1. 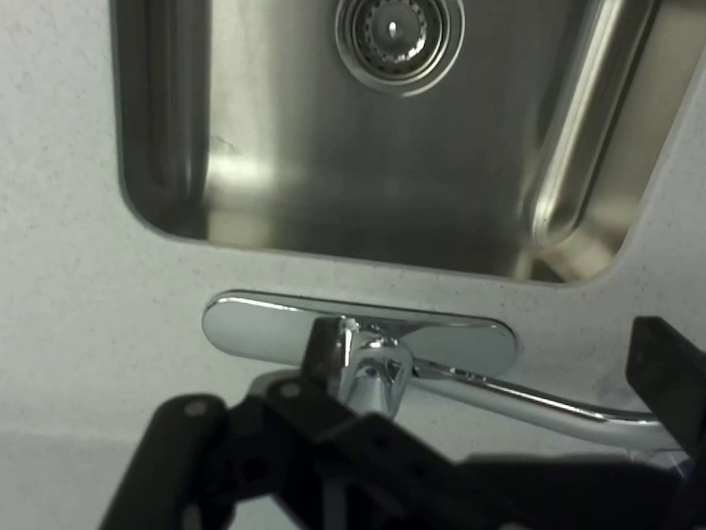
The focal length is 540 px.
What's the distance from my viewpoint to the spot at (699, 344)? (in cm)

44.9 cm

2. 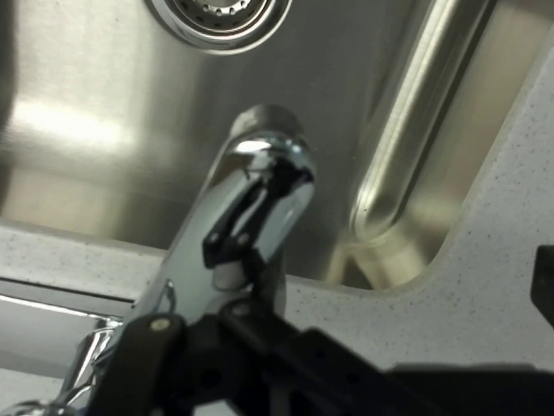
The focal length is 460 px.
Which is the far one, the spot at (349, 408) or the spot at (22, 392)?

The spot at (22, 392)

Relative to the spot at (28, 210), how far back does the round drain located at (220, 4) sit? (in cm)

5.5 cm

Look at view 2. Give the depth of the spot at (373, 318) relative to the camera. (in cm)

32.3 cm

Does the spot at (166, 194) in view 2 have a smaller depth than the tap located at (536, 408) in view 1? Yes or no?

No

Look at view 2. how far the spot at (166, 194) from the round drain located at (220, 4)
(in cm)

16.5 cm

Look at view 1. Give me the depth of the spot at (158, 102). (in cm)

47.3 cm

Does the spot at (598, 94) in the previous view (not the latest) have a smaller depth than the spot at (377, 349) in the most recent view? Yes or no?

No

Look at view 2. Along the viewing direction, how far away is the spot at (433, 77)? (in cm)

37.9 cm

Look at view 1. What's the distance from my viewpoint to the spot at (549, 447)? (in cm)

50.2 cm

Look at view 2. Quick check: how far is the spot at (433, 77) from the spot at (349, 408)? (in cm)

35.5 cm

